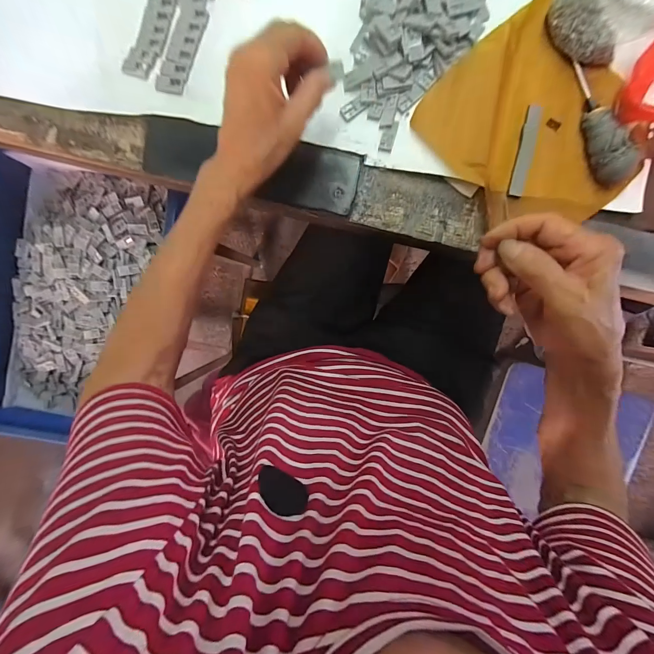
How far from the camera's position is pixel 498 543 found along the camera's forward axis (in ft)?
0.761

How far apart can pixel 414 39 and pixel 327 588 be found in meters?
0.423

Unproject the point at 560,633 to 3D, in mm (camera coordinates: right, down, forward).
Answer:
(131, 173, 177)

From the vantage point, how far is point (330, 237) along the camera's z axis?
1.198 feet

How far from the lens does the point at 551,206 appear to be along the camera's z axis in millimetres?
302

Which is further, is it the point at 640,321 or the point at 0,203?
the point at 640,321

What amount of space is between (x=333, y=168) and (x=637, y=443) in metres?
1.081

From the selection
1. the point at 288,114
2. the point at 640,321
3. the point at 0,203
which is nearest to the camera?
the point at 288,114

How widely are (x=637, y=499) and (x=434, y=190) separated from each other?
1.378m

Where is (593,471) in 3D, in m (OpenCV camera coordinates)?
(0.237, 0.128, 0.278)

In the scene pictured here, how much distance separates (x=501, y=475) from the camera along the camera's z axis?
858 mm

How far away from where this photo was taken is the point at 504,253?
0.220 metres

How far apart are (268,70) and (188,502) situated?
0.894ft

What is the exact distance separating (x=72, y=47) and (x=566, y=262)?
1.628 ft

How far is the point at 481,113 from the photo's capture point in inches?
11.33

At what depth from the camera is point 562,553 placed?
0.765 feet

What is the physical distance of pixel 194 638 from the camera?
0.410ft

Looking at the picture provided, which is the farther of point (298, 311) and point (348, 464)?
point (298, 311)

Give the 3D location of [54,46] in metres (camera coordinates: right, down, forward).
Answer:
(-0.276, -0.284, 0.317)

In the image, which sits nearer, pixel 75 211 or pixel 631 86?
pixel 631 86

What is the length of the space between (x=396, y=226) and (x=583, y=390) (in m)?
0.211

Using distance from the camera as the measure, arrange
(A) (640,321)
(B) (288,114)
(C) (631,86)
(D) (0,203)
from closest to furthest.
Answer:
1. (B) (288,114)
2. (C) (631,86)
3. (D) (0,203)
4. (A) (640,321)

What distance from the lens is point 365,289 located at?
1.267ft
